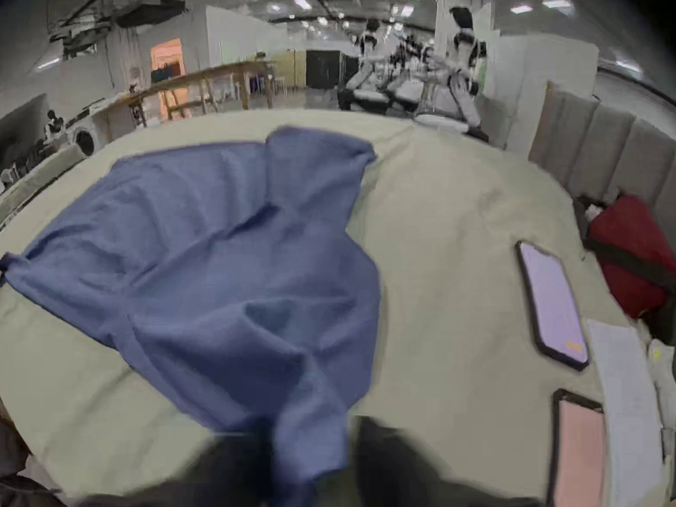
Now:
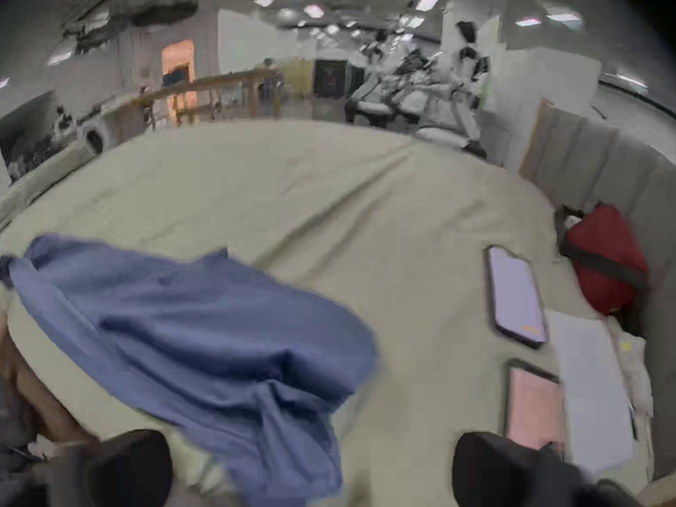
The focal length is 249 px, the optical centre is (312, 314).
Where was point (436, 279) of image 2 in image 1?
[468, 288]
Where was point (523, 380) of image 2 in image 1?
[570, 416]
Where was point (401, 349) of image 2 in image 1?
[433, 392]
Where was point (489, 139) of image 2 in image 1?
[490, 124]
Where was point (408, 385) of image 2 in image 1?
[442, 442]
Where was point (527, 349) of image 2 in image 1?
[571, 372]
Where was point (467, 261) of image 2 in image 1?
[498, 262]
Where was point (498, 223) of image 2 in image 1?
[521, 214]
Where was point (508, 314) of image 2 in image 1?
[549, 329]
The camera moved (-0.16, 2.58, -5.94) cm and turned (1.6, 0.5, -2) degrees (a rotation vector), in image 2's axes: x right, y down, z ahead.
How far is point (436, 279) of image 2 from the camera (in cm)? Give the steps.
Match in image 1: (468, 288)
Lens distortion: too large to triangulate
Depth: about 25.0 cm
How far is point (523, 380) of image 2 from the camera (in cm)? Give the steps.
Match in image 1: (570, 416)
Lens distortion: too large to triangulate
Depth: about 17.2 cm
